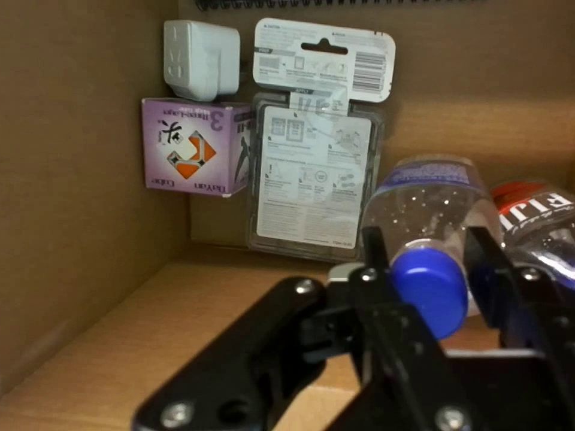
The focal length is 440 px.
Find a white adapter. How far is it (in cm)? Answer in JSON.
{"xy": [201, 60], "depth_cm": 28.5}
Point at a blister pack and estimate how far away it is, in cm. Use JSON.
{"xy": [315, 173], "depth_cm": 33.4}
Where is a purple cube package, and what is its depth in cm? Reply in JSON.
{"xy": [186, 146], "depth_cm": 29.5}
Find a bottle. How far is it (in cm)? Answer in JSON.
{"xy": [435, 206], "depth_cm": 19.0}
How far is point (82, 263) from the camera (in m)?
0.251
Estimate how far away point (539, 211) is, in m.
0.248
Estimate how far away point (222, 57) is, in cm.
29.3
